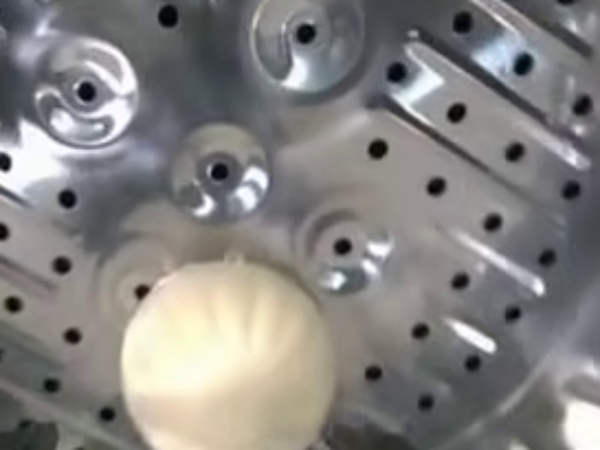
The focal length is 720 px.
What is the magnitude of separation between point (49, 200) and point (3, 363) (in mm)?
69

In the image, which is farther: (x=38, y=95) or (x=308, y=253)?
(x=308, y=253)

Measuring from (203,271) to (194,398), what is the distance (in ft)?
0.144

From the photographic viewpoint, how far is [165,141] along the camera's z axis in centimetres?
24.2

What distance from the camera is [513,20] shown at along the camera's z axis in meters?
0.250

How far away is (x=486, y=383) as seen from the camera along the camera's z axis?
0.934 feet

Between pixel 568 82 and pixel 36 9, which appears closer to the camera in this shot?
pixel 36 9

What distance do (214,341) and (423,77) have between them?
0.110 metres

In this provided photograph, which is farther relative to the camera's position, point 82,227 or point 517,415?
point 517,415

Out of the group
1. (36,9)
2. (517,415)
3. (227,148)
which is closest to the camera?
(36,9)

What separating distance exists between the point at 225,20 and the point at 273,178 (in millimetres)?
55

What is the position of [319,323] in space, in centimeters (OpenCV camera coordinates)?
(0.6, 3.4, 25.3)

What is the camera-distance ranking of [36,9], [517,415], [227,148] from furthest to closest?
[517,415] > [227,148] > [36,9]

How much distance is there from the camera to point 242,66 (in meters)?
0.239

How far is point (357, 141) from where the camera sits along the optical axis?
253mm

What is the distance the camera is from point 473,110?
25.7cm

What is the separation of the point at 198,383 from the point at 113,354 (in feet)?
0.154

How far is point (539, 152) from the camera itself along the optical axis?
26.3 centimetres

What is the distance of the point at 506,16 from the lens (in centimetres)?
24.9

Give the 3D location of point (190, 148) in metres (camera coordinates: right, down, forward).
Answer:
(-0.038, -0.026, 0.244)

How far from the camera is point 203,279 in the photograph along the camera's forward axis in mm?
245

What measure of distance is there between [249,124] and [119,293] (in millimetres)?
76

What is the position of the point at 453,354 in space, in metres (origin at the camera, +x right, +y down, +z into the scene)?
(0.056, 0.049, 0.282)
